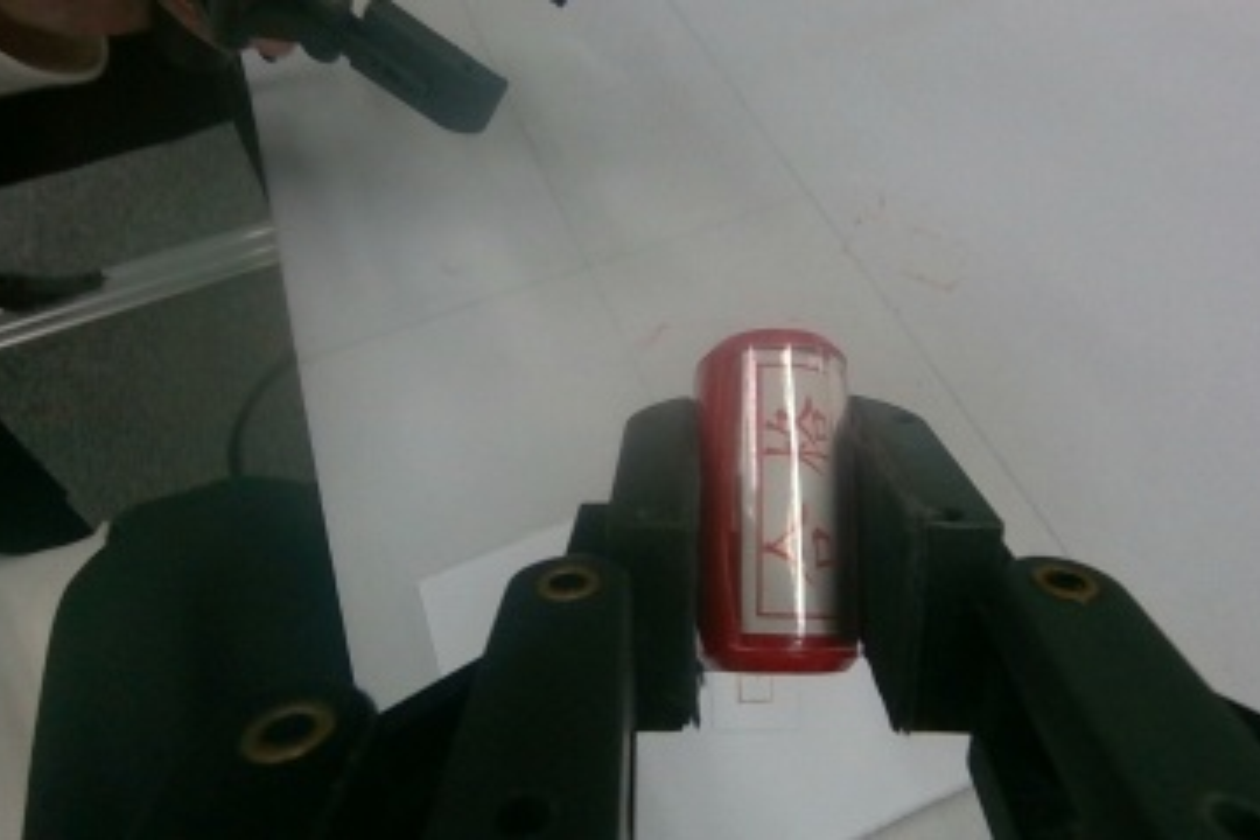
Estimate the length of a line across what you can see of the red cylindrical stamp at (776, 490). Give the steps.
Physical span: about 4.4 cm
Opposite edges: (774, 330), (779, 670)
Span in pixels = sqrt((779 - 774)^2 + (670 - 330)^2) = 340 px
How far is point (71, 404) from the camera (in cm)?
97.7
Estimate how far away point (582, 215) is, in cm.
29.5
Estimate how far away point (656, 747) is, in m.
0.194
